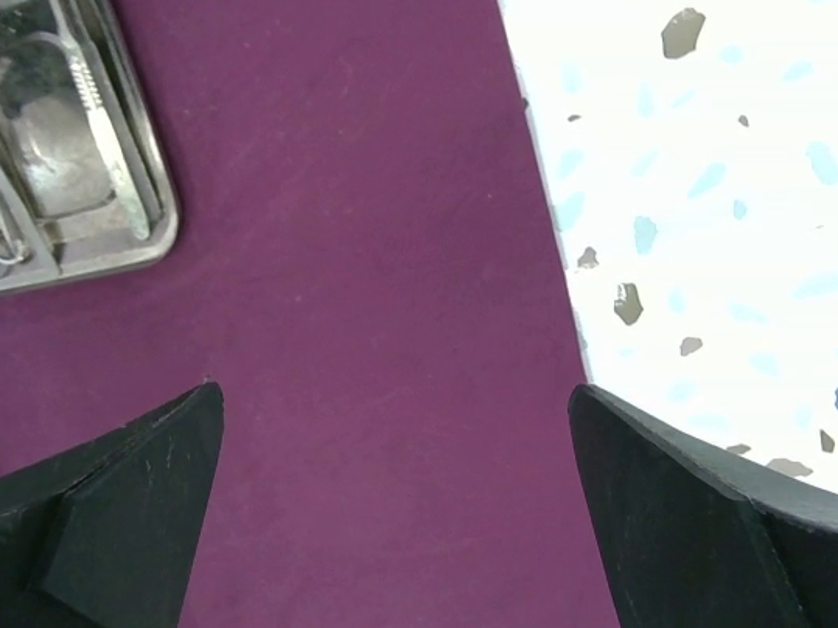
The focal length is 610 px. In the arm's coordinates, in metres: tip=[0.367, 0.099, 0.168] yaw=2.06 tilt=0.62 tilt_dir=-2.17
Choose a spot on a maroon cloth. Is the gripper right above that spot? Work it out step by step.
Maroon cloth: pixel (359, 277)
Going straight down, the gripper lands at: (502, 260)
Offset right in the picture ≈ -0.072 m
Offset up in the picture ≈ -0.014 m
Picture right, in the arm's axes = (cos(yaw), sin(yaw)) = (cos(2.06), sin(2.06)) = (-0.470, 0.883)
Picture up, in the arm's axes = (-sin(yaw), cos(yaw)) = (-0.883, -0.470)
Move = offset right * picture right + offset up * picture up = -0.072 * (-0.470, 0.883) + (-0.014) * (-0.883, -0.470) = (0.046, -0.057) m
New position = tip + move = (0.367, 0.099) + (0.046, -0.057) = (0.413, 0.042) m
Distance to move = sqrt(0.046^2 + (-0.057)^2) = 0.073 m
Lined up (within 0.02 m)? 0.073 >= 0.02, so no
